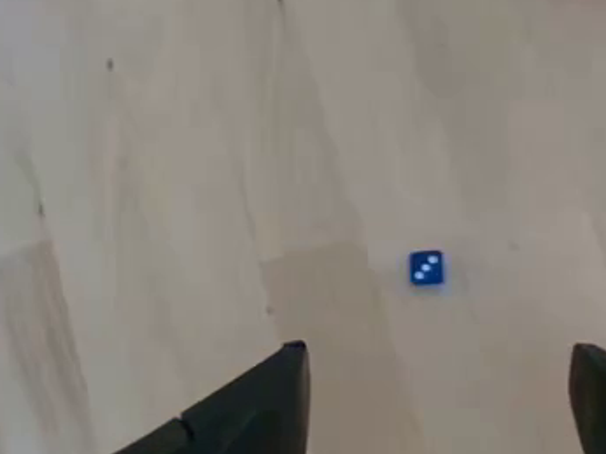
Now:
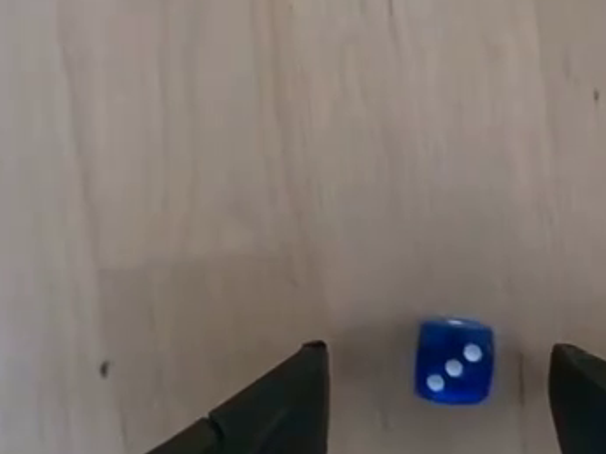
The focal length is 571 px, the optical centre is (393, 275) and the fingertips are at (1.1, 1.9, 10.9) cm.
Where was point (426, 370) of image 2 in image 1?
[414, 270]
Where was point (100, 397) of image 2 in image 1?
[268, 327]
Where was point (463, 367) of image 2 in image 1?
[429, 266]
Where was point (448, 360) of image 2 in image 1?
[423, 264]
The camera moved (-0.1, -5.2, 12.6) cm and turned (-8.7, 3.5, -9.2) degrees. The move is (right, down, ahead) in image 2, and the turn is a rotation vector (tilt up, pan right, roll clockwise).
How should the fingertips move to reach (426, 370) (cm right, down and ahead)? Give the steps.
In image 1: (414, 270)
Lens distortion: small
With the camera's turn undone = (414, 270) rotated by (8.7, -3.5, 9.2) degrees = (387, 184)
Disparity in y = 184 - 370 = -186 px
Pixels from centre = 184 - 275 = -91 px
Depth = (focal length * move down - pixels from centre * move ahead) / disparity = (571 * (-5.2) - (-91) * 12.6) / (-186) = (-2969.2 - (-1146.6)) / (-186) = -1822.6 / (-186) = 9.8 cm
Right of the camera = (x - centre x) * depth / focal length = (426 - 393) * 9.8 / 571 = 0.6 cm
Down from the camera = (y - centre y) * depth / focal length = (370 - 275) * 9.8 / 571 = 1.6 cm
Offset = (right, down, depth) - fingertips = (0.6, 1.6, 9.8) - (1.1, 1.9, 10.9) = (-0.5, -0.3, -1.1) cm
Between the fingers? yes
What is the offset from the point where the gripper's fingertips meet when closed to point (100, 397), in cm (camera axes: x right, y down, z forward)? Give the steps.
In image 1: (268, 327)
Lens distortion: small
With the camera's turn undone = (268, 327) rotated by (8.7, -3.5, 9.2) degrees = (231, 217)
Disparity in y = 217 - 397 = -180 px
Pixels from centre = 217 - 275 = -58 px
Depth = (focal length * move down - pixels from centre * move ahead) / disparity = (571 * (-5.2) - (-58) * 12.6) / (-180) = (-2969.2 - (-730.8)) / (-180) = -2238.4 / (-180) = 12.4 cm
Right of the camera = (x - centre x) * depth / focal length = (100 - 393) * 12.4 / 571 = -6.4 cm
Down from the camera = (y - centre y) * depth / focal length = (397 - 275) * 12.4 / 571 = 2.6 cm
Offset = (right, down, depth) - fingertips = (-6.4, 2.6, 12.4) - (1.1, 1.9, 10.9) = (-7.5, 0.7, 1.5) cm
Between the fingers? no
